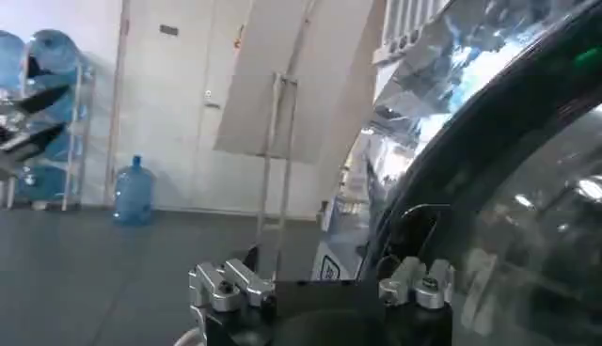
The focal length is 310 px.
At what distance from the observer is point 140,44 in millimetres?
2731

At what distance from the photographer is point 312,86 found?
1492 mm

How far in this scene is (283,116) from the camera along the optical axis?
57.63 inches

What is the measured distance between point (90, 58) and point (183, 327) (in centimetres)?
259.0

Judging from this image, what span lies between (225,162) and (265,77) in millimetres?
1888

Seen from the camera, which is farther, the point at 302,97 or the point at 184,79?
the point at 184,79

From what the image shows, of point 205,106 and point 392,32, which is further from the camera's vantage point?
point 205,106

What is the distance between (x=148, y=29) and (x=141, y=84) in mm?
487

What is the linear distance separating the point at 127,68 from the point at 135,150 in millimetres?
741

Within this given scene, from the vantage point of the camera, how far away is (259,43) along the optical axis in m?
1.252

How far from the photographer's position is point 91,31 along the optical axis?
2588mm

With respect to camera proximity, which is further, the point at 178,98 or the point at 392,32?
the point at 178,98

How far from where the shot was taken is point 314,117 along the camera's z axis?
1575mm

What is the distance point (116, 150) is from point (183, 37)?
1219 mm

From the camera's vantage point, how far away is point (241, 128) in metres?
1.360

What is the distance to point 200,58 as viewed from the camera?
290.6 centimetres

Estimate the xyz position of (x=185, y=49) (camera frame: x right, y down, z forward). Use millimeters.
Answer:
(-1101, -1199, 2854)

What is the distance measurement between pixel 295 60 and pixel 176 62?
1943mm

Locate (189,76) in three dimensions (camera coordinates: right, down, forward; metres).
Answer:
(-1.081, -0.956, 2.899)

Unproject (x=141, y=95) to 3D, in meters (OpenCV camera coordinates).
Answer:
(-1.482, -0.751, 2.790)

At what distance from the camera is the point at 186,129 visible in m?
2.955
